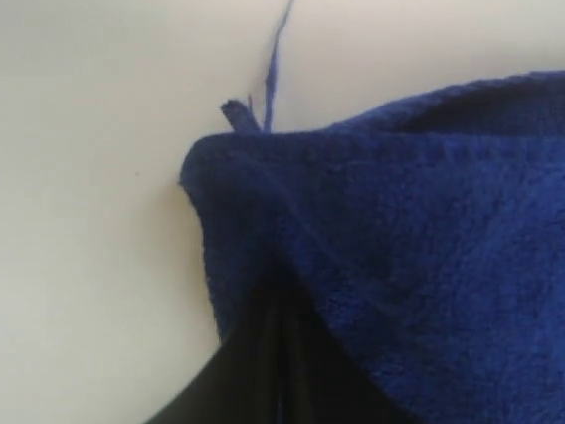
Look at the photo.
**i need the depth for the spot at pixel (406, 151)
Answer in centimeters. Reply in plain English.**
From the lens, the spot at pixel (406, 151) is about 11.9cm away.

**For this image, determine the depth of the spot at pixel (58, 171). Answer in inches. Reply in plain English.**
The spot at pixel (58, 171) appears at a camera distance of 5.4in.

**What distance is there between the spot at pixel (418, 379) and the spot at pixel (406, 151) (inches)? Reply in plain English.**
The estimated distance from the spot at pixel (406, 151) to the spot at pixel (418, 379) is 2.3in.

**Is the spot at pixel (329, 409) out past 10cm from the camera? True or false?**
false

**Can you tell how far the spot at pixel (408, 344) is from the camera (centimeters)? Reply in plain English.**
In camera coordinates, the spot at pixel (408, 344) has a depth of 12.7cm.

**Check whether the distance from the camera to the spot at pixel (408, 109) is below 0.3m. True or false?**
true

